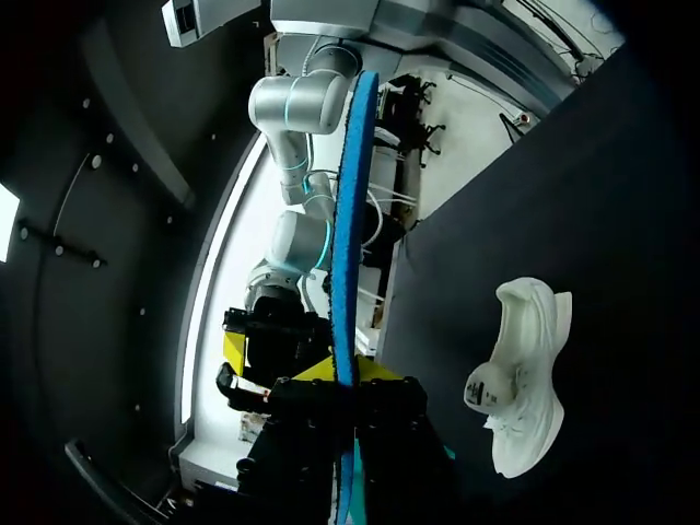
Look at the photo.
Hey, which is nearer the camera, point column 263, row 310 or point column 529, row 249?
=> Point column 263, row 310
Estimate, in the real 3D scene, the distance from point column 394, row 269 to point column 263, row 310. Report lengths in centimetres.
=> About 82.5 centimetres
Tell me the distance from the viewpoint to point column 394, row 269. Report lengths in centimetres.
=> About 102.5 centimetres
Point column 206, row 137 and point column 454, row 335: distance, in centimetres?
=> About 392.9 centimetres
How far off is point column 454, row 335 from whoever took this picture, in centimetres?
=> About 48.4 centimetres
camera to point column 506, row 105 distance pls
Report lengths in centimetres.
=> About 118.9 centimetres
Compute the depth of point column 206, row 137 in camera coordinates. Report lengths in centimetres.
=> About 265.3 centimetres
